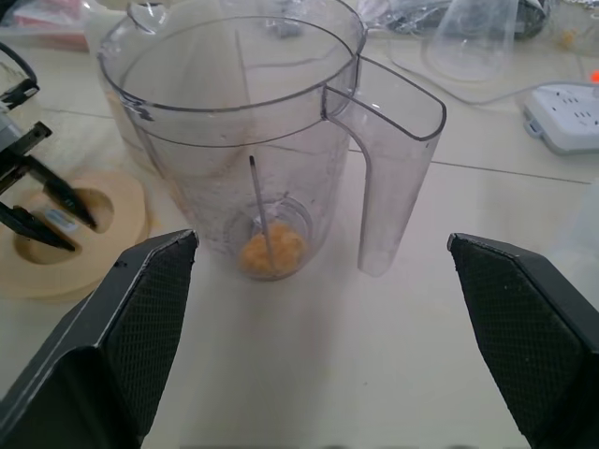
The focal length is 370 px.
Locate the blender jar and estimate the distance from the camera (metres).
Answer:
(235, 141), 0.158 metres

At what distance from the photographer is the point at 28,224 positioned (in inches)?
11.02

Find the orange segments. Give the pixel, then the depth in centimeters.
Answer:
(277, 251), 26.0 centimeters

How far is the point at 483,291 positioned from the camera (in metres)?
0.084

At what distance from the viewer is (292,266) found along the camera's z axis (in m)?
0.274

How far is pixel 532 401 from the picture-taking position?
0.066 metres

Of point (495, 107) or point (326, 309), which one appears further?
point (495, 107)

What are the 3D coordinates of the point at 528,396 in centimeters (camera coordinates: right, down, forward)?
(4.2, 3.1, 6.7)

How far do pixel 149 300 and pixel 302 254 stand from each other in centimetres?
20.6

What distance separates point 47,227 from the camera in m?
0.287

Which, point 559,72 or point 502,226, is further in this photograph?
point 559,72

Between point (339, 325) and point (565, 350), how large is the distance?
0.200 meters

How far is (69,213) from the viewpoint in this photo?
30.0 centimetres

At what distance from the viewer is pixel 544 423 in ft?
0.208

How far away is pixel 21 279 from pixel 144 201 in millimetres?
107

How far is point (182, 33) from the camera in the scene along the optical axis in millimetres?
210

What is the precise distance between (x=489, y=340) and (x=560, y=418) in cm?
2.1

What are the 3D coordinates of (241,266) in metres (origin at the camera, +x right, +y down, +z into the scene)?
(-0.040, 0.031, 0.276)

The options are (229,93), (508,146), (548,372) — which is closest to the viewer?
(548,372)
